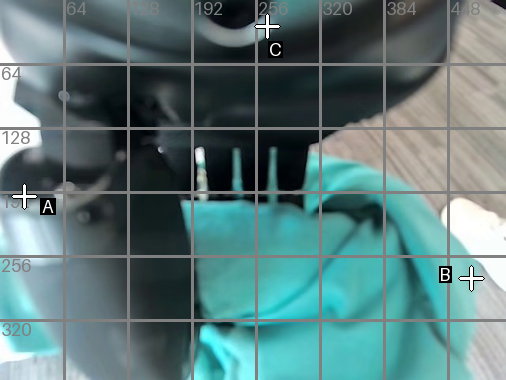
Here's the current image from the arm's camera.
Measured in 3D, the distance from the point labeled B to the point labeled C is 0.173 m.
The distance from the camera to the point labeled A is 0.056 m.
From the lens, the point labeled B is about 0.137 m away.
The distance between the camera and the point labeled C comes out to 0.045 m.
